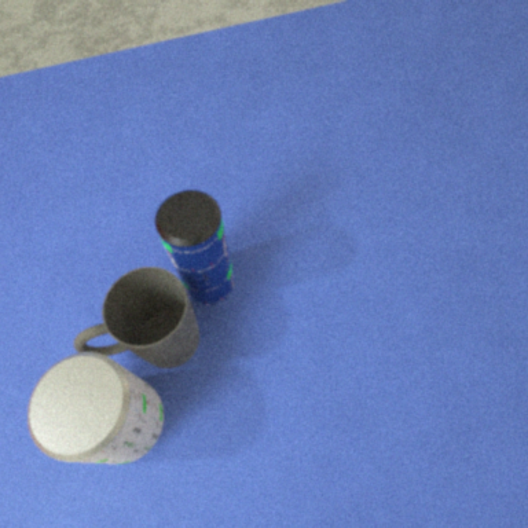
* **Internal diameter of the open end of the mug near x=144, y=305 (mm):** 68
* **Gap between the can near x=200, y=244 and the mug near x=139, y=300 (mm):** 9
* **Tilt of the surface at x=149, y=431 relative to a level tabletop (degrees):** 90
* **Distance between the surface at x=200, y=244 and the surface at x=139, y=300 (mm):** 112
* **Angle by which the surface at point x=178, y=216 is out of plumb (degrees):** 90
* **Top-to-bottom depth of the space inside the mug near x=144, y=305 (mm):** 90
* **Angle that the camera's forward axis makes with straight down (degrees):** 26
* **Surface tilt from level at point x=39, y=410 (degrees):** 0
